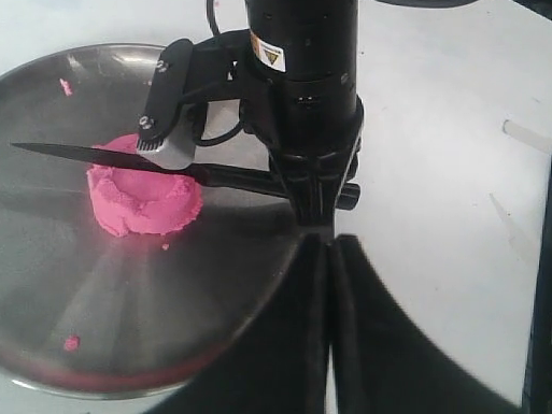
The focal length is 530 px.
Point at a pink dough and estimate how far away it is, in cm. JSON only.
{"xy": [142, 202], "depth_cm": 34.3}
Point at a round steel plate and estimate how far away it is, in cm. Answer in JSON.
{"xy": [44, 318], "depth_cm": 31.5}
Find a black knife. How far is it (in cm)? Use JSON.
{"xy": [78, 155], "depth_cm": 36.1}
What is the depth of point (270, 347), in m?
0.073
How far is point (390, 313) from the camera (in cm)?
8.3
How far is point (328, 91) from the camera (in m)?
0.265
